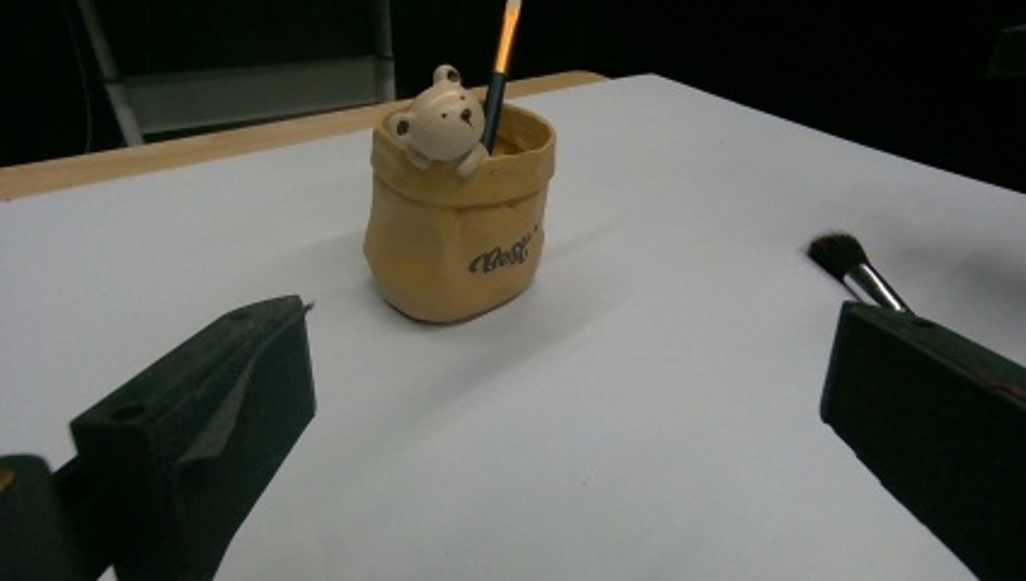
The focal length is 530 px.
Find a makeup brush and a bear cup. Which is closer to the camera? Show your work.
Makeup brush: pixel (836, 248), depth ≈ 29.8 cm
Bear cup: pixel (453, 238), depth ≈ 20.8 cm
Depths: 20.8 < 29.8
Answer: bear cup
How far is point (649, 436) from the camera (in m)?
0.198
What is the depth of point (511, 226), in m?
0.220
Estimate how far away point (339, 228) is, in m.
0.293
